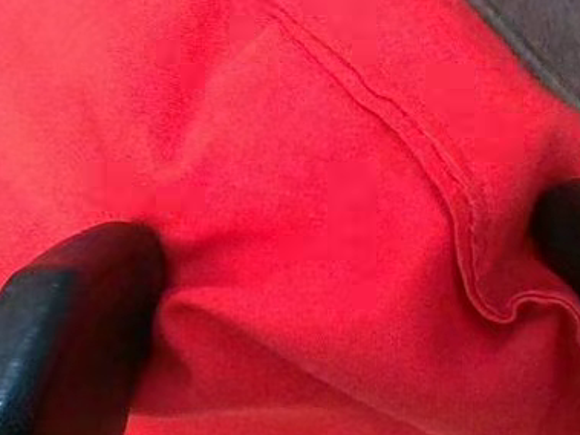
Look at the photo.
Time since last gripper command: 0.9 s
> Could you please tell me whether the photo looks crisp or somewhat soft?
The photo looks somewhat soft, with little fine detail.
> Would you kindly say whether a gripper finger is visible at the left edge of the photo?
Yes, a dark gripper finger is visible at the left edge.
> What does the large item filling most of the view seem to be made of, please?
It seems to be made of fabric.
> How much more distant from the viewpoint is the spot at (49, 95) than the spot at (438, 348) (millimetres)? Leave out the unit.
37
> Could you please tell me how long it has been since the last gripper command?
It has been 0.9 s since the last gripper command.
